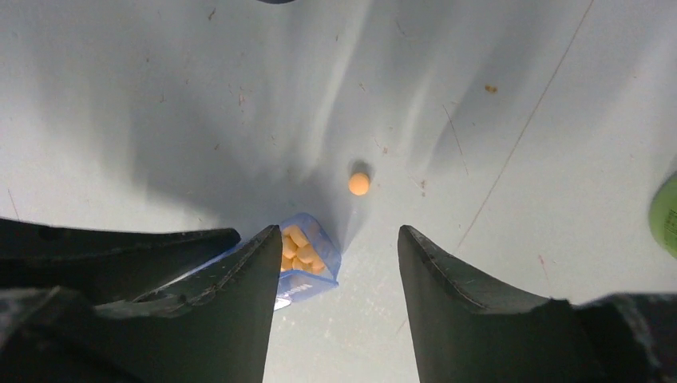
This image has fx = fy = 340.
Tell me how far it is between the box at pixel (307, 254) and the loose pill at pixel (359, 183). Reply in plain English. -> That's roughly 1.7 inches.
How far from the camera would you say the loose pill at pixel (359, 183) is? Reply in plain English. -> 6.6 inches, roughly.
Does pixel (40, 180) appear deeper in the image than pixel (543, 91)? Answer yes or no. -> Yes
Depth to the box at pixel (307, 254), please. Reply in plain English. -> I'd estimate 6.6 inches.
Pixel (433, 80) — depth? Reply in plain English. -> 5.9 inches from the camera.
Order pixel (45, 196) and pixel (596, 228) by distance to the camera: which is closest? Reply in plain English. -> Pixel (596, 228), it seems.
